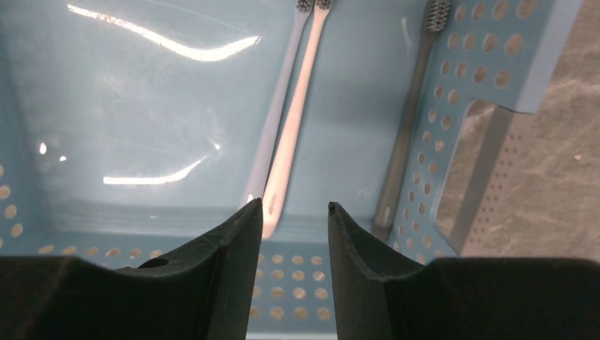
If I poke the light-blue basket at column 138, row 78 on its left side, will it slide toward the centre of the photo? yes
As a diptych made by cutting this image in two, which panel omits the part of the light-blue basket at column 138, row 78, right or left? right
